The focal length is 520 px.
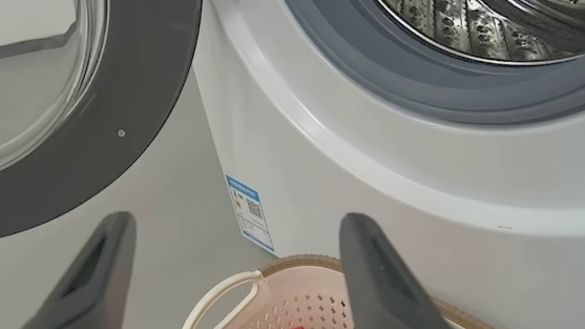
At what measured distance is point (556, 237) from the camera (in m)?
0.35

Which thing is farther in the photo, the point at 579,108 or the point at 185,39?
the point at 185,39

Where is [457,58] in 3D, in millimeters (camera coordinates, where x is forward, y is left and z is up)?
(434, -132, 86)

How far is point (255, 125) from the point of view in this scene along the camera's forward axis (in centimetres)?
53.2

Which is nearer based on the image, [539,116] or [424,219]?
[539,116]

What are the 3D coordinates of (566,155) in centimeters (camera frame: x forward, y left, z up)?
(33.9, -16.7, 0.6)

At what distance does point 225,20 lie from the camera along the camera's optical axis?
477mm

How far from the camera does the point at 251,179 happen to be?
0.60 m

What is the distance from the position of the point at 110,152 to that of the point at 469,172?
1.006 ft

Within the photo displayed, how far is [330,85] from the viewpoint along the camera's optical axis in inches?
17.64

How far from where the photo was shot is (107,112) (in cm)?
44.1

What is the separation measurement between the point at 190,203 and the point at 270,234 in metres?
0.22

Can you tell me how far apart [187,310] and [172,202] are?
22.8 centimetres

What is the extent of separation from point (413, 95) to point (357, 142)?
81mm

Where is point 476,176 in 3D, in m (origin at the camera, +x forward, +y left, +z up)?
(0.394, -0.132, -0.008)

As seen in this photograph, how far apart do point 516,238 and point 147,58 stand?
0.32m

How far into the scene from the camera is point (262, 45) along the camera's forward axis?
48.0cm

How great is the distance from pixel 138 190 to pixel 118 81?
456mm

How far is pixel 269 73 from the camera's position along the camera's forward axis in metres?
0.48

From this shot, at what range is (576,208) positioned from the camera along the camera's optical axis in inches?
13.77
